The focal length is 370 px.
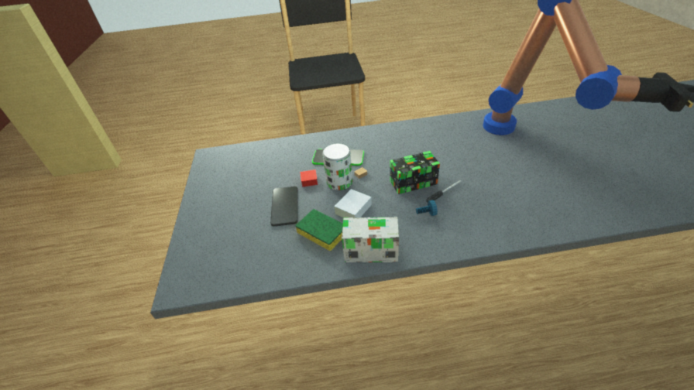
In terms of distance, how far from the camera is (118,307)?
5.334 feet

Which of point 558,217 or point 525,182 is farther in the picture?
point 525,182

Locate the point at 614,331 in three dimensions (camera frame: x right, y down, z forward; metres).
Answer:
(1.007, 0.515, 1.392)

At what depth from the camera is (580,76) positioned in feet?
2.821

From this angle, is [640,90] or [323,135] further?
[323,135]

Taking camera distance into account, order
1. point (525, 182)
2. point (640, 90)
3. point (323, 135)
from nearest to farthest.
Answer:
1. point (640, 90)
2. point (525, 182)
3. point (323, 135)

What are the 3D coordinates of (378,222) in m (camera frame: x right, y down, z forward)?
(0.069, 0.060, 0.812)

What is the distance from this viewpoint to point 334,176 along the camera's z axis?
0.989 metres

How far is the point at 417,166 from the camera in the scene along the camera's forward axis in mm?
964

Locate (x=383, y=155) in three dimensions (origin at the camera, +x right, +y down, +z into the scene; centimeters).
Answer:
(11.3, -12.0, 113.2)

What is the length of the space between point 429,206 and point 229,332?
1040mm

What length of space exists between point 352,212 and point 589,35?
68.2 cm

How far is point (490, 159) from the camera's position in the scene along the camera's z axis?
1.081 m

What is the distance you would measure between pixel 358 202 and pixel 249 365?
2.845 feet

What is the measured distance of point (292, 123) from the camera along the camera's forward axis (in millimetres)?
2693

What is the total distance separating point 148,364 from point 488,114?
1.543 metres

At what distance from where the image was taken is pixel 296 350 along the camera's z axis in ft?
4.670

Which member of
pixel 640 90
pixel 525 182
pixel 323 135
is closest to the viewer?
pixel 640 90

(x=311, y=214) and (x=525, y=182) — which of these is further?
(x=525, y=182)

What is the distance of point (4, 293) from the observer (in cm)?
172.7

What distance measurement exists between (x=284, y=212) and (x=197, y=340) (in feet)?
2.847

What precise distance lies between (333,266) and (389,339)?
74.4 centimetres

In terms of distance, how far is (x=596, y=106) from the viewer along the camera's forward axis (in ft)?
2.748
